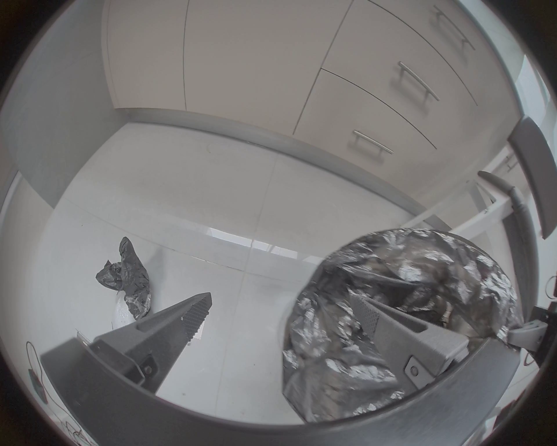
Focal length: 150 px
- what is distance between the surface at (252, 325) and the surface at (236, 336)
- 4.4 cm
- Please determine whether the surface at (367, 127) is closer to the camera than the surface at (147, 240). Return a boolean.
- False
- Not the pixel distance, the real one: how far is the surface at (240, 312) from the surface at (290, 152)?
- 55.4 cm
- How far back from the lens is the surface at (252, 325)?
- 28.7 cm
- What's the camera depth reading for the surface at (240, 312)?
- 29.3 cm
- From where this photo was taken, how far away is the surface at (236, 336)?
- 26.7 cm
